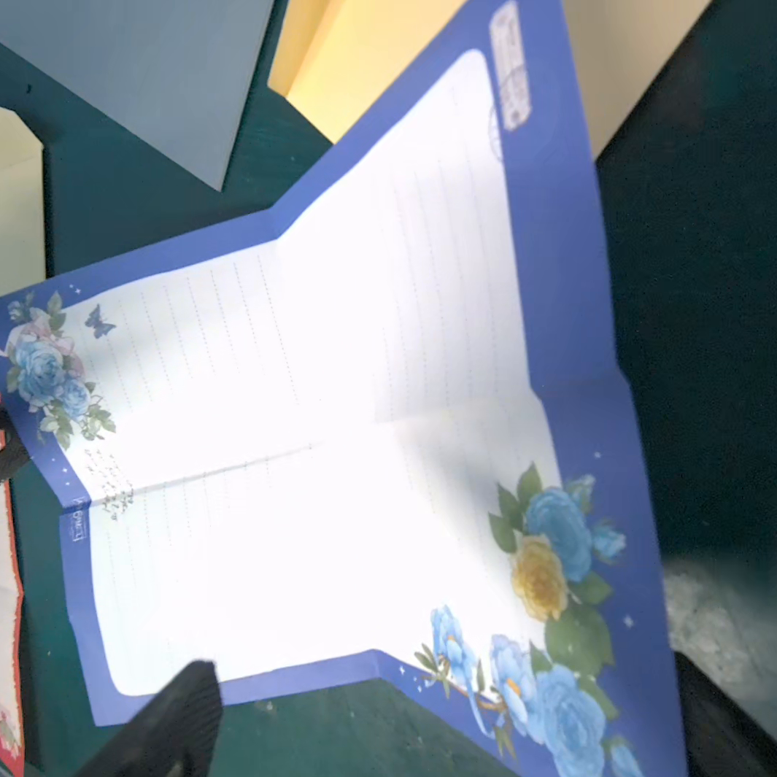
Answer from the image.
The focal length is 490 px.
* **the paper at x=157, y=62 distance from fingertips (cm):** 25
